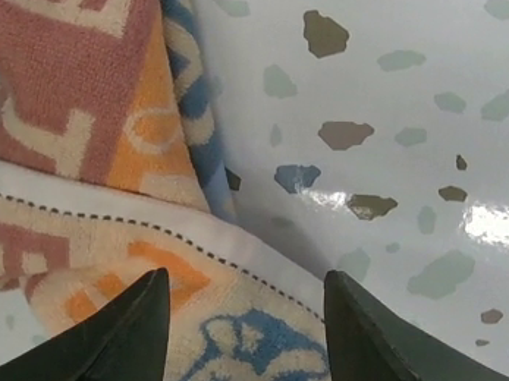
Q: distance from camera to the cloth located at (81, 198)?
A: 8.3in.
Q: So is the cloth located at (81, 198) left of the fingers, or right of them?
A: Left.
